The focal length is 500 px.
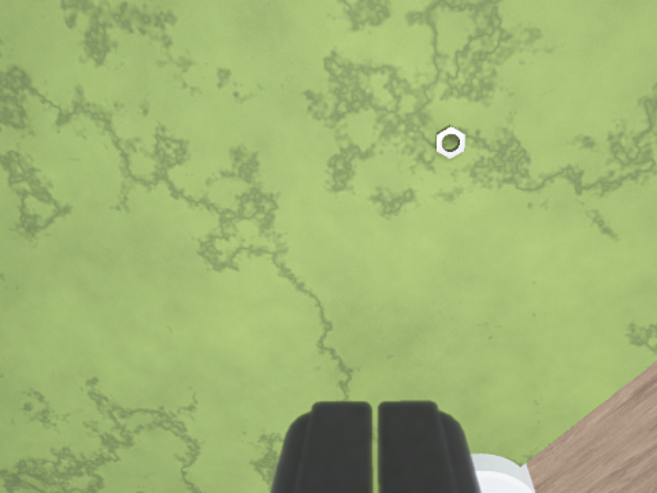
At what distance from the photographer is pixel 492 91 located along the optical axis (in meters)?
0.282

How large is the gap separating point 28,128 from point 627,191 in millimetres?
368

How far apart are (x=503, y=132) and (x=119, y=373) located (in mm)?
319

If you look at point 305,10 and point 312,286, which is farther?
point 312,286

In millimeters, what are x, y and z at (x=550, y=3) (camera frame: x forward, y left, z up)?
(262, -120, 131)

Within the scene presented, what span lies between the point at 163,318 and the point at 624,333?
0.319m

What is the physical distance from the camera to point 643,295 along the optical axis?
0.316 metres

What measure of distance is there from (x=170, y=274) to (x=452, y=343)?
0.653 ft

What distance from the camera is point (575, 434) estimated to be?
4.380 feet

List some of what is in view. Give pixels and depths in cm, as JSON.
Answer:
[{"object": "nut", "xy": [456, 148], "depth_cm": 29.1}]

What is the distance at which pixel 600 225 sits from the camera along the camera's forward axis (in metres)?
0.303

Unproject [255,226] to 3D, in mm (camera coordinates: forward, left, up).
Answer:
(331, 47, 13)

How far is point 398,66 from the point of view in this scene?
0.284 m

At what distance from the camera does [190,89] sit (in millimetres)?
304

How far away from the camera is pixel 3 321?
1.253 feet

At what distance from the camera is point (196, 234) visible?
13.32 inches
